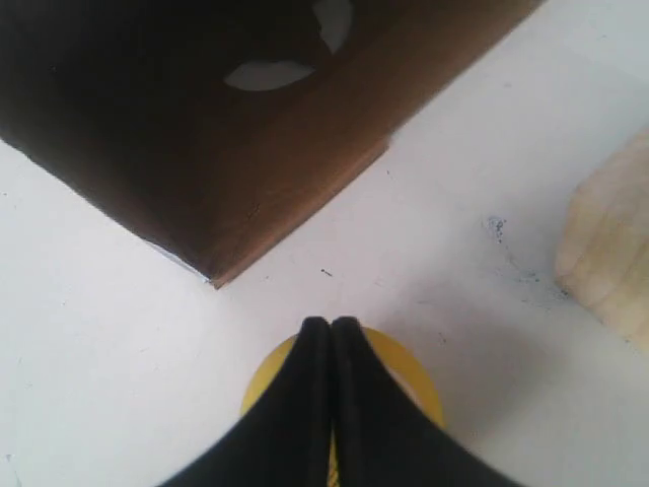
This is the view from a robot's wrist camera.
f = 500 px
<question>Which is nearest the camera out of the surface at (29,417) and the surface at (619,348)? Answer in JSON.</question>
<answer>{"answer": "surface at (619,348)"}</answer>
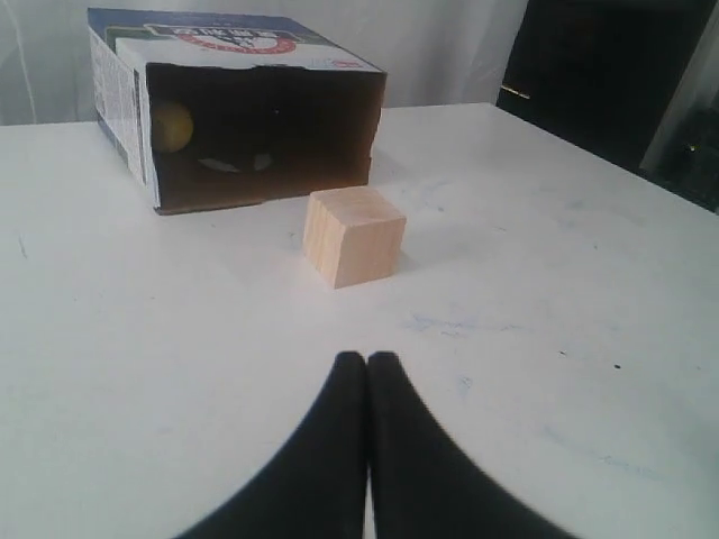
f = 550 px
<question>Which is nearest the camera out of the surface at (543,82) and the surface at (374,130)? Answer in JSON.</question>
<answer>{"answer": "surface at (374,130)"}</answer>
